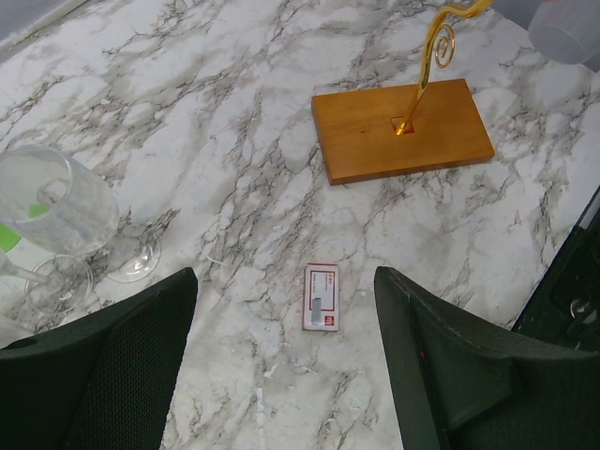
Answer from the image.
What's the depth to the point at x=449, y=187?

45.9 cm

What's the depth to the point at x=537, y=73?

52.9 cm

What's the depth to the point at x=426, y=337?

9.1 cm

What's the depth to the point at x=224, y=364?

37.7 cm

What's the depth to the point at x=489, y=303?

41.4 cm

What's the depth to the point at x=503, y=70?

52.6 cm

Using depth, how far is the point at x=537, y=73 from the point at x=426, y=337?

59.3 cm

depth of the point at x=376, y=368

38.4 cm

